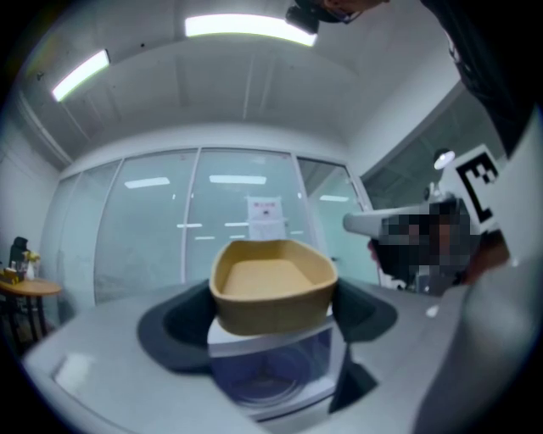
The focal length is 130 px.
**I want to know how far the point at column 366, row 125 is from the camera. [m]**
1.41

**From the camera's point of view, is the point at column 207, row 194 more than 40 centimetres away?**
Yes.

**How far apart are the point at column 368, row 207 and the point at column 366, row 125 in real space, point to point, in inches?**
49

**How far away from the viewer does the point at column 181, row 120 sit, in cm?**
131

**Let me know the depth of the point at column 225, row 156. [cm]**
123

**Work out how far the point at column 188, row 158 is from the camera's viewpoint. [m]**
1.13

